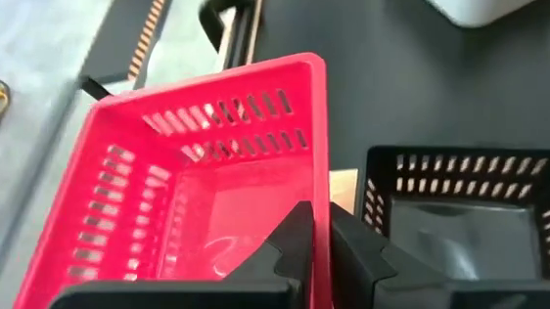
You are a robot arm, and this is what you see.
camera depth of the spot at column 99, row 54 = 211cm.
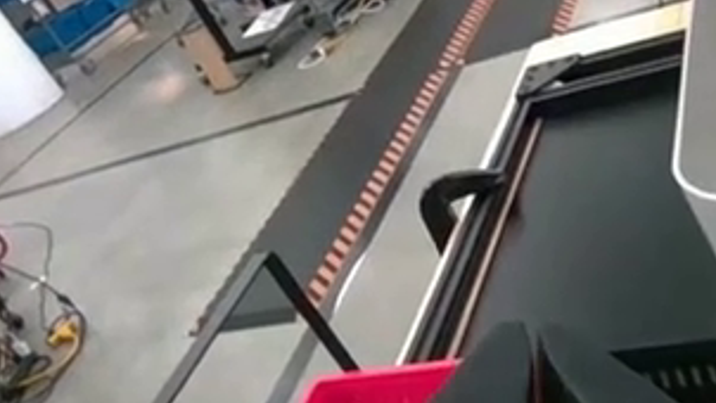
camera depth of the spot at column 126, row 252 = 334cm.
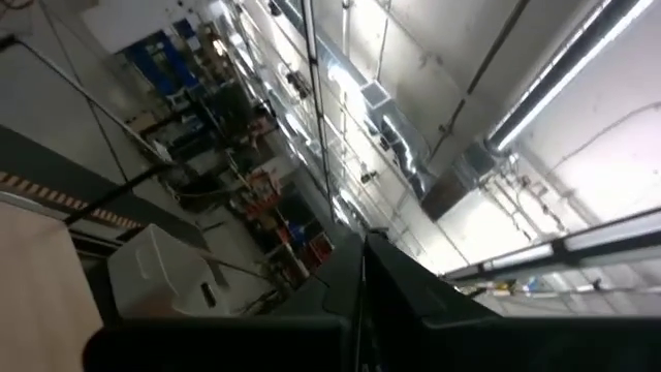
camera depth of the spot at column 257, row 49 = 423cm.
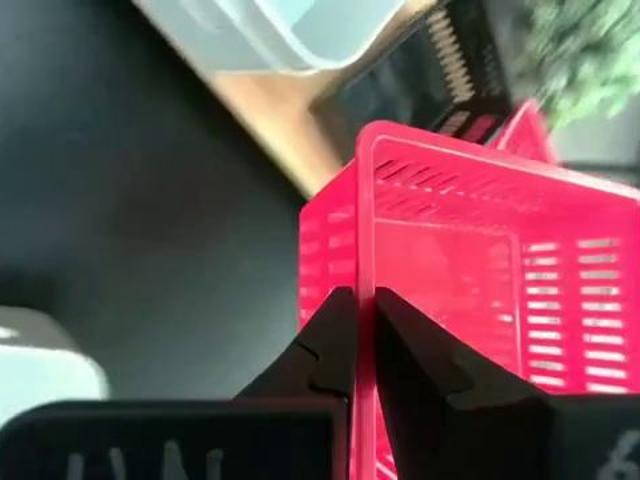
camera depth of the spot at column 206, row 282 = 32cm.
